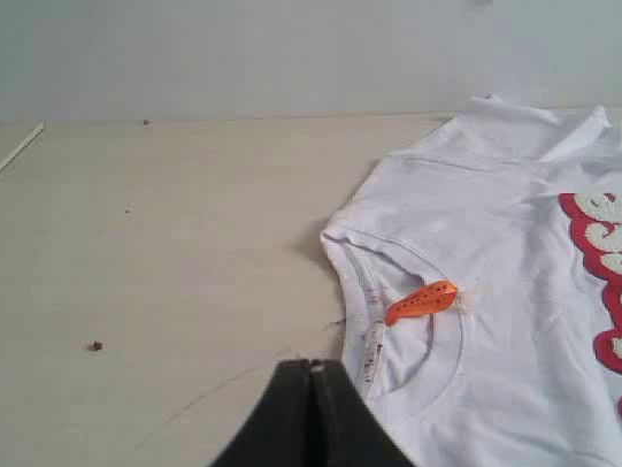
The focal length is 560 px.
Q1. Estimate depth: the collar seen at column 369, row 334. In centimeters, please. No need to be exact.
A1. 36 centimetres.

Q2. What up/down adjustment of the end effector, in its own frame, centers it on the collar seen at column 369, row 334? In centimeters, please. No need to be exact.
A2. 11 centimetres down.

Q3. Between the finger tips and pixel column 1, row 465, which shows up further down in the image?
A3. Pixel column 1, row 465.

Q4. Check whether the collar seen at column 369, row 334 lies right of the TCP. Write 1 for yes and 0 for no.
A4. 1

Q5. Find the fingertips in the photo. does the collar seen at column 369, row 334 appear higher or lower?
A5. Higher.

